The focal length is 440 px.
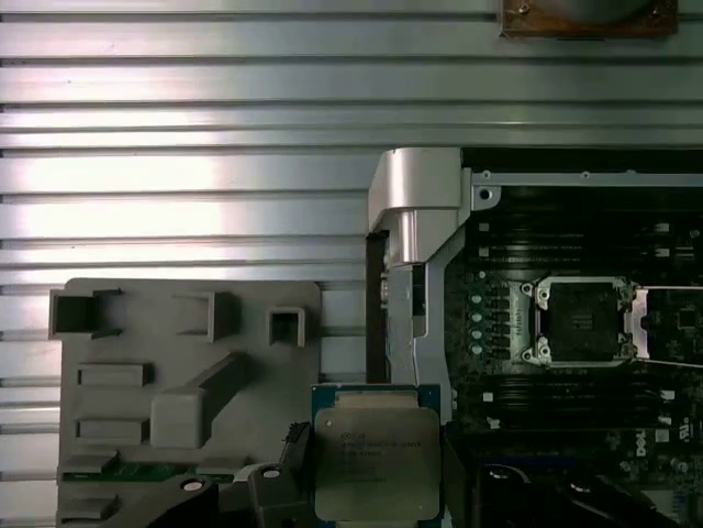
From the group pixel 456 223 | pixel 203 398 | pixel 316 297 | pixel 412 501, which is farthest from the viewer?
pixel 316 297

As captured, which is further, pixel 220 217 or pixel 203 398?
pixel 220 217

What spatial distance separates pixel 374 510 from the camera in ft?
0.480

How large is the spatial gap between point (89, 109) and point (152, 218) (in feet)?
0.364

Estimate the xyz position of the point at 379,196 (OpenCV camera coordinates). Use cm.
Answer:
(1.7, -4.2, 24.8)

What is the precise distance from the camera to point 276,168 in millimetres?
380

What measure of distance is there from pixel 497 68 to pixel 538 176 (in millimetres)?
224

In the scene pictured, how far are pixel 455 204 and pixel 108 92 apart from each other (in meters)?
0.335

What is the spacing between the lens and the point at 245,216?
0.379m

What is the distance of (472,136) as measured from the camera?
1.266 feet

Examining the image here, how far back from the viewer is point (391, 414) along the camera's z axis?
149 mm

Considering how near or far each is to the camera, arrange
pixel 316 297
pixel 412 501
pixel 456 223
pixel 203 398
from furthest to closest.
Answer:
pixel 316 297, pixel 203 398, pixel 456 223, pixel 412 501

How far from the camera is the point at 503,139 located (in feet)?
1.270

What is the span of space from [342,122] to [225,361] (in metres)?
0.224

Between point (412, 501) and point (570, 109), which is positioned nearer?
point (412, 501)

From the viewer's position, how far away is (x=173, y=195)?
0.378m

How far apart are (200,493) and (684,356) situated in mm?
415

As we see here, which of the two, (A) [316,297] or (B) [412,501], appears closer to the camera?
(B) [412,501]

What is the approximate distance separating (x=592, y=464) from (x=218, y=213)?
38.3cm

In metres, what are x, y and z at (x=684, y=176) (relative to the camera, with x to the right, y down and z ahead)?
(0.167, -0.047, 0.215)

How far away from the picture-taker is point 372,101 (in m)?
0.384

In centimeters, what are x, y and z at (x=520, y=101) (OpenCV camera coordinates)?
(15.3, -15.1, 38.8)

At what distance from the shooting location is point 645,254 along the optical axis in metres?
0.361
